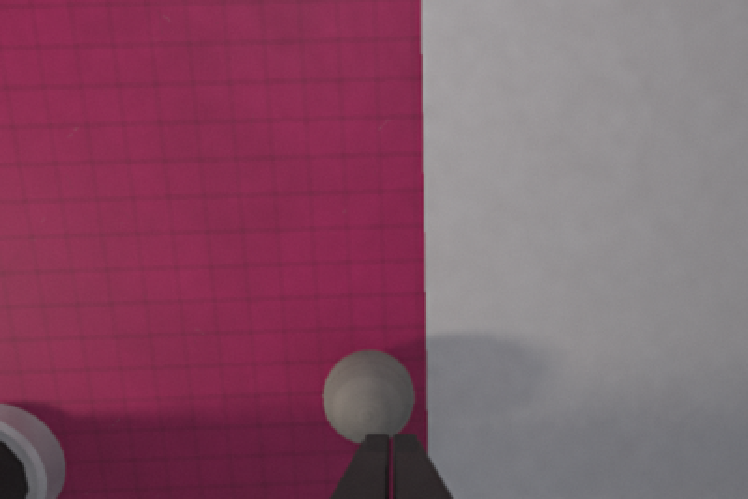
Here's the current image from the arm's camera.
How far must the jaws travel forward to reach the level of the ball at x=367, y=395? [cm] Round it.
12
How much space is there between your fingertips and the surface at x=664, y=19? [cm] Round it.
30
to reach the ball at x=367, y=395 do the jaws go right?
no
